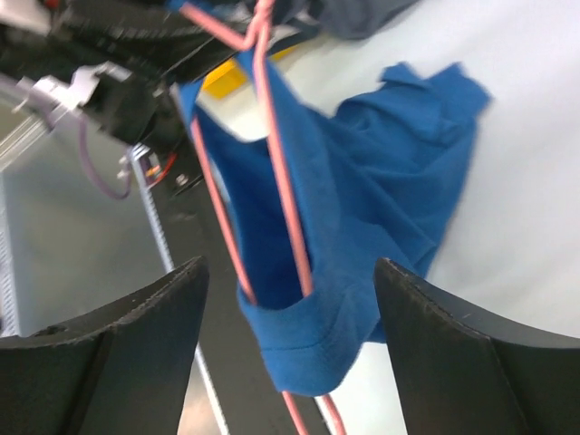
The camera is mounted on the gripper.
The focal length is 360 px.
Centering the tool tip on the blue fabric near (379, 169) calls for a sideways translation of 93 millimetres right.
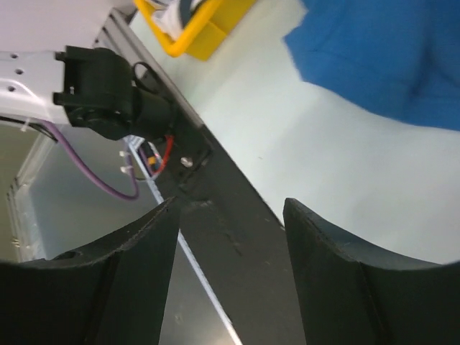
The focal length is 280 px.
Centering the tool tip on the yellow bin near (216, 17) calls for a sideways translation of 19 millimetres left.
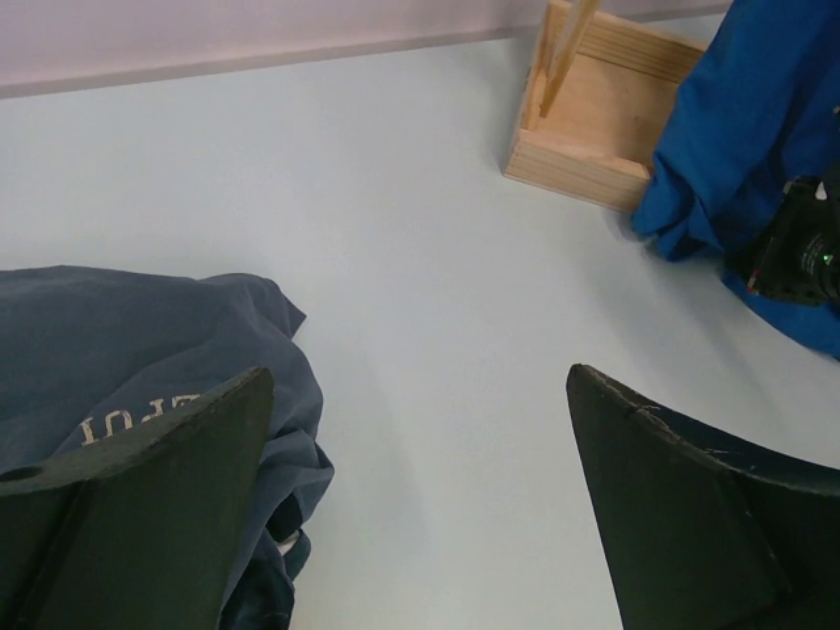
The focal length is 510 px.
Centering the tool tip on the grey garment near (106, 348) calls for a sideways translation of 200 millimetres left.
